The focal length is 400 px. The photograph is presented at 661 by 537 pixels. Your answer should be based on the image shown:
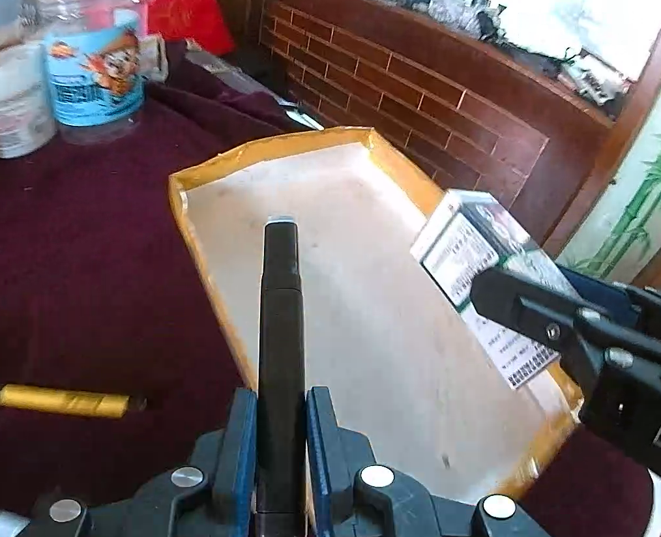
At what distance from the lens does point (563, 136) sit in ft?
2.255

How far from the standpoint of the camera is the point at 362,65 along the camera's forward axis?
92.1cm

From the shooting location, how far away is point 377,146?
35.0 cm

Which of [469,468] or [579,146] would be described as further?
[579,146]

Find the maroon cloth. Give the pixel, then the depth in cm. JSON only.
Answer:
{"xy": [39, 272], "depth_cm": 23.8}

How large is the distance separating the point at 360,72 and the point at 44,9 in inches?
31.98

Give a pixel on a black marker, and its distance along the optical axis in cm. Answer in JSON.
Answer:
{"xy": [278, 363], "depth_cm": 11.9}

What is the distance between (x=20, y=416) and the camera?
6.75 inches

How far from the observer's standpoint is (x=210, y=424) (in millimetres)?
205

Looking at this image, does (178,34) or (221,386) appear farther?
(178,34)

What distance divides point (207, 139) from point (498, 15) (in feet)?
2.436

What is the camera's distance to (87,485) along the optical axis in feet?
0.528

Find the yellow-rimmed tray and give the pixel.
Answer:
(195, 194)

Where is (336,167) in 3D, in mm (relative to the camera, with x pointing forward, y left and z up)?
(359, -7, 92)

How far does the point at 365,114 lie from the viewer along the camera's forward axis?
991 mm

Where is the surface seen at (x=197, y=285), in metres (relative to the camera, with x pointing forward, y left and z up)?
(0.265, 0.091, -0.011)

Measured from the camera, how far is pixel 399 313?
0.281 metres

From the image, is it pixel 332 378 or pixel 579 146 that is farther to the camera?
pixel 579 146

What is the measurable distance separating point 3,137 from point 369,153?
0.368m

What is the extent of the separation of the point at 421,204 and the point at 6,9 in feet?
1.672
